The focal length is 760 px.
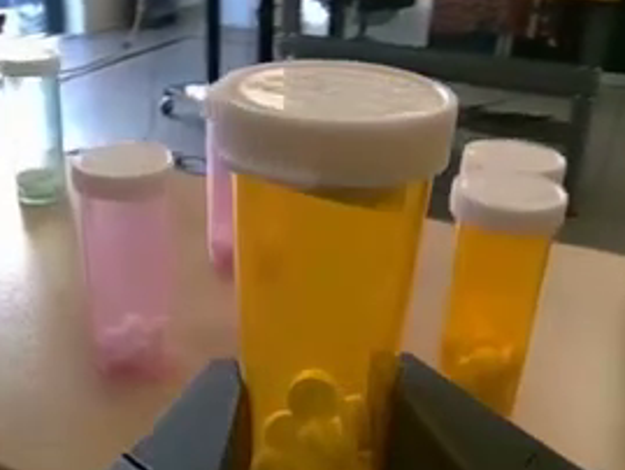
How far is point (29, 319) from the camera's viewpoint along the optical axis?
0.234 meters

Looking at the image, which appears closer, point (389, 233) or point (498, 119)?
point (389, 233)

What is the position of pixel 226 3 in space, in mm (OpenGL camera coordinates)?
(-517, 1360, -4458)

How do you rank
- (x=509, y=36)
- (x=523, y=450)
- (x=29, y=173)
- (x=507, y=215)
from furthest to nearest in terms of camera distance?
1. (x=509, y=36)
2. (x=29, y=173)
3. (x=507, y=215)
4. (x=523, y=450)

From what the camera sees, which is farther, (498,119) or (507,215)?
(498,119)

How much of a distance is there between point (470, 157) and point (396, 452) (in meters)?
0.133

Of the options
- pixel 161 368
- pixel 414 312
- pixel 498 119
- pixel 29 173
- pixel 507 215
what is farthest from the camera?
pixel 498 119

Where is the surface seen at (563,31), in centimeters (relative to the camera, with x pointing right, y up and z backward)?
(107.2, 87.6, -339.5)

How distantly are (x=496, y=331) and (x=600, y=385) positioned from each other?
53 mm

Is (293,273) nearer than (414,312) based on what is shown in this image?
Yes

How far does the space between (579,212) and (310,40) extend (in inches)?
49.39

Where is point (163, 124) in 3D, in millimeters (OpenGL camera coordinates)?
(-743, 545, -3703)

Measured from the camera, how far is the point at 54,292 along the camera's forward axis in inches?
9.90

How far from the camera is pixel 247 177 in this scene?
3.27 inches

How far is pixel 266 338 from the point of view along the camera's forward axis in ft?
0.297

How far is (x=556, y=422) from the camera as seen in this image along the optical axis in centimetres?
20.6

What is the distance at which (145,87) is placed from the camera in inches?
169.76

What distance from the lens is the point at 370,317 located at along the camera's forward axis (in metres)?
0.088

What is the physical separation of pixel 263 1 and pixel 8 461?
10.987 feet

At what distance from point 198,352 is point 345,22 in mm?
3443

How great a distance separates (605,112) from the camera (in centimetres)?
436.1

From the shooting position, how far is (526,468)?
73 millimetres
